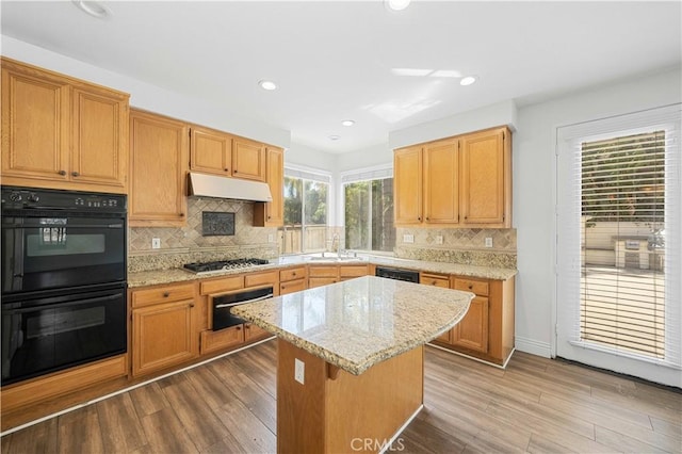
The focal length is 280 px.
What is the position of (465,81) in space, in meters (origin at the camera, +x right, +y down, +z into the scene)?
(1.15, -1.35, 2.56)

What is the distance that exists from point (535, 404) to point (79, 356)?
11.5ft

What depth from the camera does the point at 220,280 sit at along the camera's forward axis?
9.37ft

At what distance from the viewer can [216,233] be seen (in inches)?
135

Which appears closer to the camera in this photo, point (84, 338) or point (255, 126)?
point (84, 338)

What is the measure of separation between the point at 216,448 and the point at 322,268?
2.25 meters

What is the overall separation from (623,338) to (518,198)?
1596 millimetres

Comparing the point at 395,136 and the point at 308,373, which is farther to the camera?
the point at 395,136

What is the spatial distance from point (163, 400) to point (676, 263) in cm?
440

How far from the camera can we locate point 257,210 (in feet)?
12.3

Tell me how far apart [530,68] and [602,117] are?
40.2 inches

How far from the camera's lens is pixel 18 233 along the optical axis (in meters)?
1.84

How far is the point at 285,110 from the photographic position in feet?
10.6

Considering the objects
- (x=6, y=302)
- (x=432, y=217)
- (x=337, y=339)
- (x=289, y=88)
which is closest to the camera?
(x=337, y=339)

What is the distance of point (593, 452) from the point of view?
67.7 inches

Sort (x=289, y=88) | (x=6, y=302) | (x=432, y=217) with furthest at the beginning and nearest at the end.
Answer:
(x=432, y=217) > (x=289, y=88) > (x=6, y=302)

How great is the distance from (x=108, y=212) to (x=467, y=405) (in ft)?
10.5

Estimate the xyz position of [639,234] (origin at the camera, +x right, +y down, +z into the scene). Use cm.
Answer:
(272, 7, 252)

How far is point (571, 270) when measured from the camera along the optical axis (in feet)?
9.39

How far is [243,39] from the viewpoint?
2010mm

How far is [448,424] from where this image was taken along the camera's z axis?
6.43 ft

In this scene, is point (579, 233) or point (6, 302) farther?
point (579, 233)

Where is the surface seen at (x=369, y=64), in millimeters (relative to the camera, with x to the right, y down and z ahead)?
(234, -1346, 2295)
